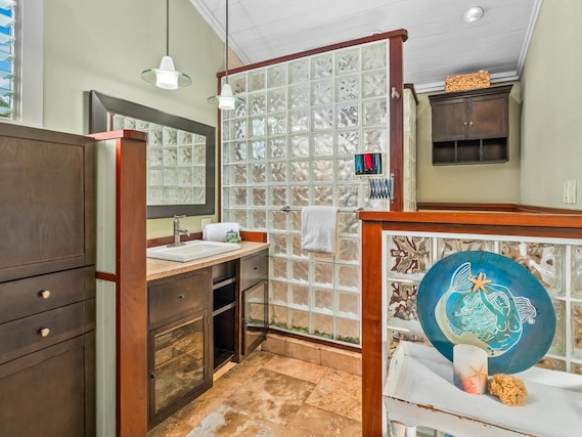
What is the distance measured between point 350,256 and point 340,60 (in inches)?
56.1

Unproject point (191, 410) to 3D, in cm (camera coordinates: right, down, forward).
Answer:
(-58, 112, 178)

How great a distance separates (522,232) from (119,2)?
2465 millimetres

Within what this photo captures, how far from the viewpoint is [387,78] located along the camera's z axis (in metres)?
2.07

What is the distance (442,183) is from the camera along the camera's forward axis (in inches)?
136

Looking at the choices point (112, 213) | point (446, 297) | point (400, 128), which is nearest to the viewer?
point (446, 297)

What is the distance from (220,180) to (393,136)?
4.87 feet

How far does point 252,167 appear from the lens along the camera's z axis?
102 inches

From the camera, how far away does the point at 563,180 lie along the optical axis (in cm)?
163

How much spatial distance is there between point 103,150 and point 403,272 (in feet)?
4.40

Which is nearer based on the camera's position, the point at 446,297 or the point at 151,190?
the point at 446,297

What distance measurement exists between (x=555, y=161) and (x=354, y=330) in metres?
1.65

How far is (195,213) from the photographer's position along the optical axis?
97.2 inches

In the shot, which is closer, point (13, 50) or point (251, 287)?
point (13, 50)

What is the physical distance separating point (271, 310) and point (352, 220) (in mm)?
1034

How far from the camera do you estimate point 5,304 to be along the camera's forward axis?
1.09m

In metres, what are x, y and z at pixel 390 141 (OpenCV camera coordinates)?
(0.67, -0.52, 2.05)

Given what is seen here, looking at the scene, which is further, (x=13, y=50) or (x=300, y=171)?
(x=300, y=171)

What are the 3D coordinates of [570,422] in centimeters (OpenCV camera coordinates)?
(66, 48, 72)

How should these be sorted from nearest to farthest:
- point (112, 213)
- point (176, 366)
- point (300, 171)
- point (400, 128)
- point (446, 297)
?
point (446, 297) → point (112, 213) → point (176, 366) → point (400, 128) → point (300, 171)

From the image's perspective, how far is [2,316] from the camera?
1.08 metres

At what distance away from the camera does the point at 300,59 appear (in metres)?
2.36

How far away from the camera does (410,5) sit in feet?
7.55
